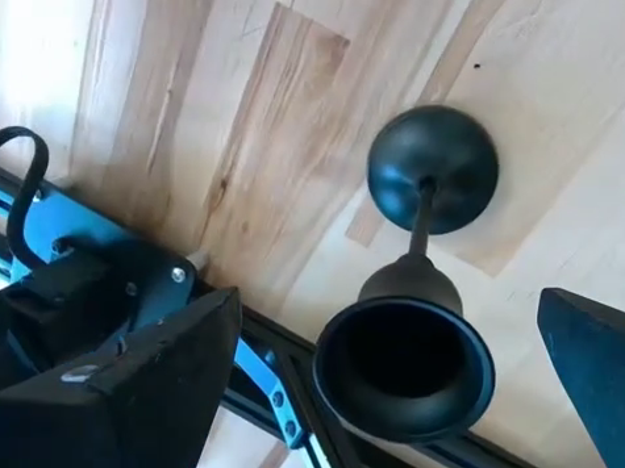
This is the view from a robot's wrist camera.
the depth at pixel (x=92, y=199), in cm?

Approx. 29.8cm.

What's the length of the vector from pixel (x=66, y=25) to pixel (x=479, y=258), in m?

Approx. 0.272m.

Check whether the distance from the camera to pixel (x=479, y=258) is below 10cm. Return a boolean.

False

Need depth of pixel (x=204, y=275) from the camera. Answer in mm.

Approx. 295mm.

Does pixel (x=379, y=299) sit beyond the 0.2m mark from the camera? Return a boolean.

False

